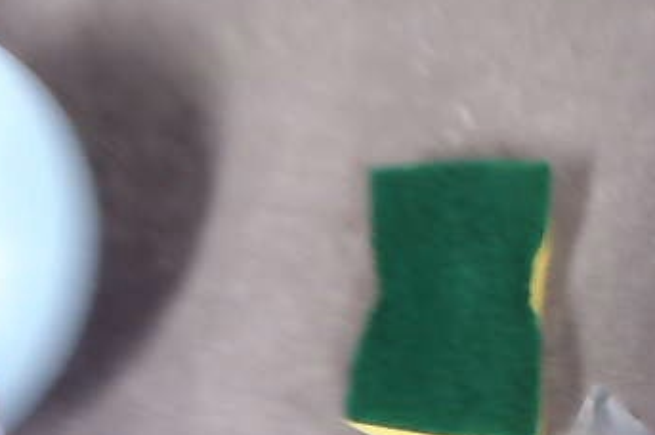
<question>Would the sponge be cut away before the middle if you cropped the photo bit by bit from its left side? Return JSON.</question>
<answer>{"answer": "no"}</answer>
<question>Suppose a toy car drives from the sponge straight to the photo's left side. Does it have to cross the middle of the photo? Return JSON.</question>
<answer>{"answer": "yes"}</answer>
